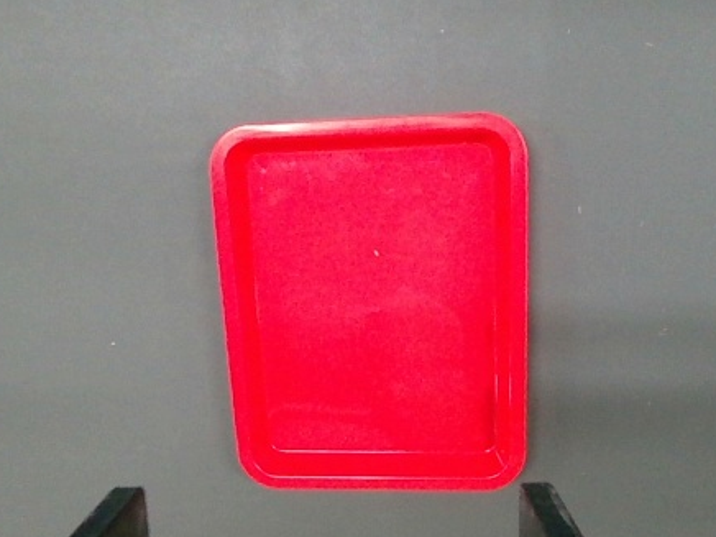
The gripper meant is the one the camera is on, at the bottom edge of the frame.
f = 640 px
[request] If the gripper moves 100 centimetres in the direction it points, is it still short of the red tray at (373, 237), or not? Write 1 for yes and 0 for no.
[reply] 0
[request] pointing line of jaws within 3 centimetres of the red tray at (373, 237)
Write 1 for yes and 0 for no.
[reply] 0
